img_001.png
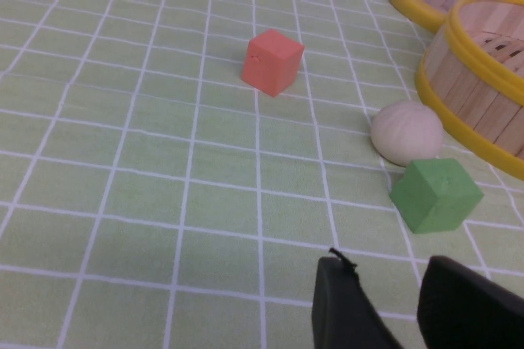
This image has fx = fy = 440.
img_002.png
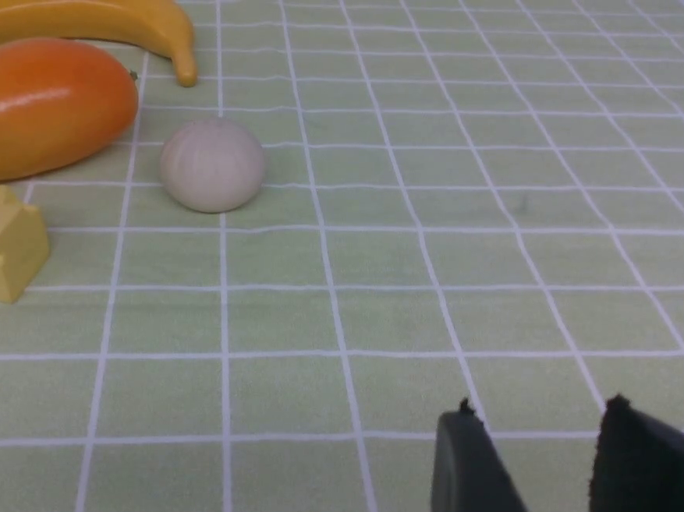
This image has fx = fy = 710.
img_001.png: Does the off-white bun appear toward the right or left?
Right

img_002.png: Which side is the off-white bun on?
Left

